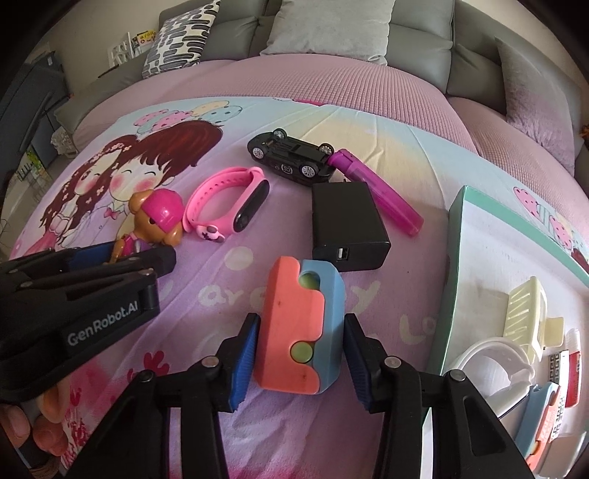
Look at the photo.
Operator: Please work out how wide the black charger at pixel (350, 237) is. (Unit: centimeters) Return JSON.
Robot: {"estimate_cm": 3.9}
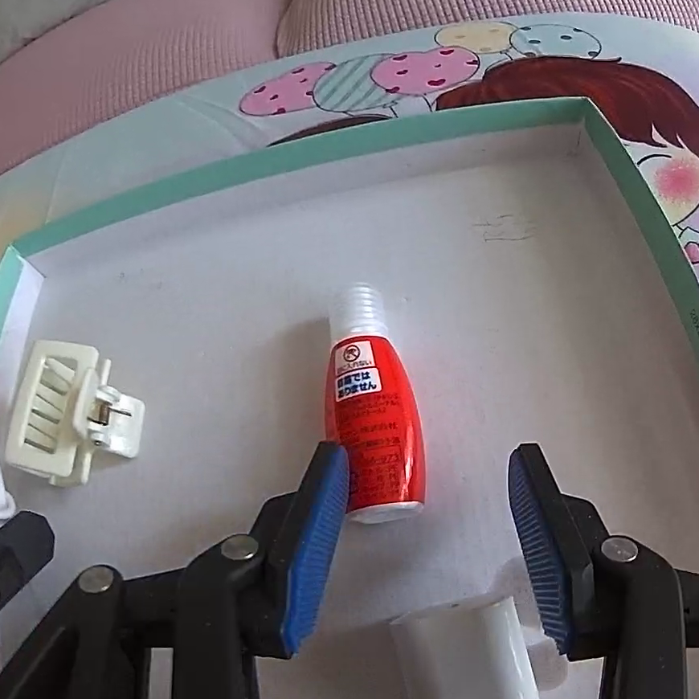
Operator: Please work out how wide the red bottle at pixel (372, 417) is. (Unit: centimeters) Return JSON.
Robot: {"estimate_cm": 2.6}
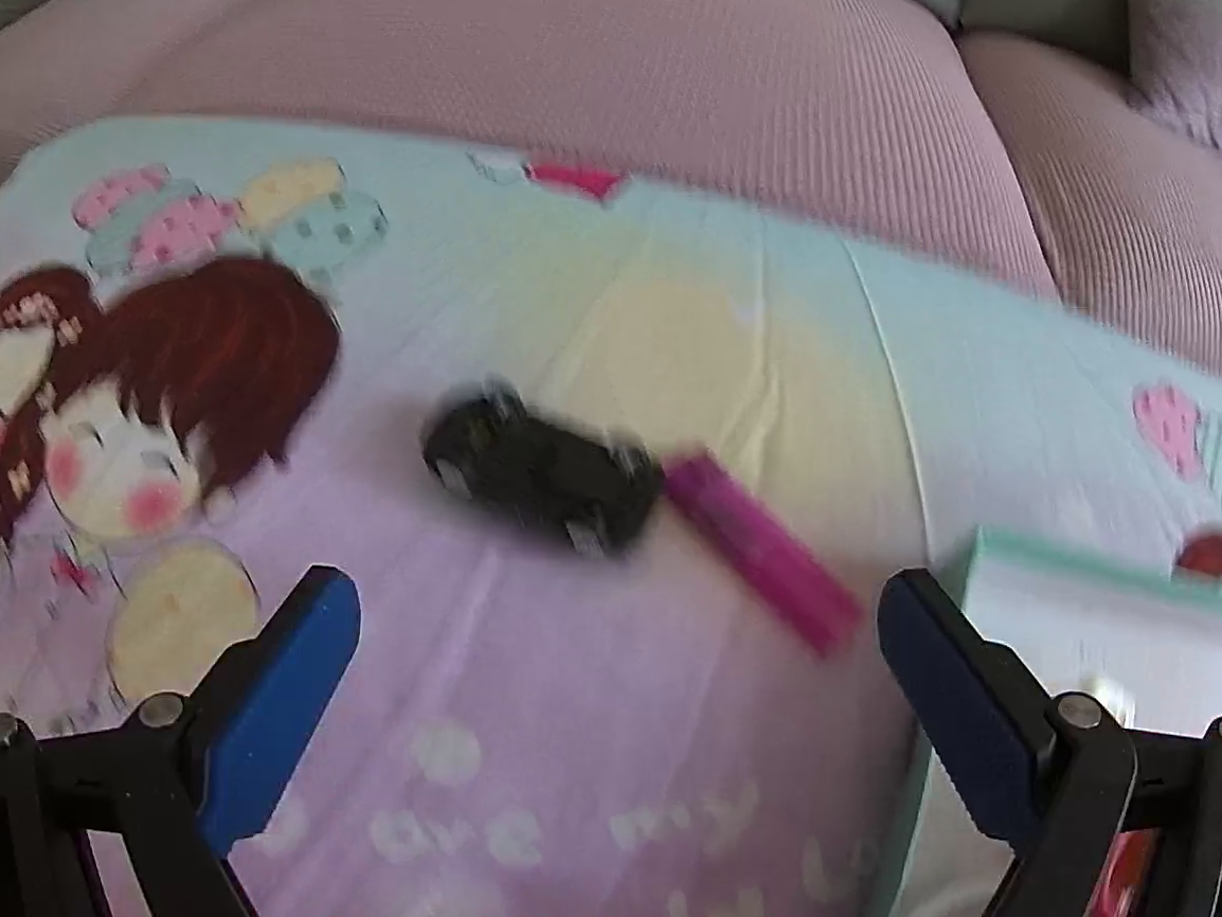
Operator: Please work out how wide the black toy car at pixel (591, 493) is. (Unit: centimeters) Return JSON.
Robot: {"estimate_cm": 3.2}
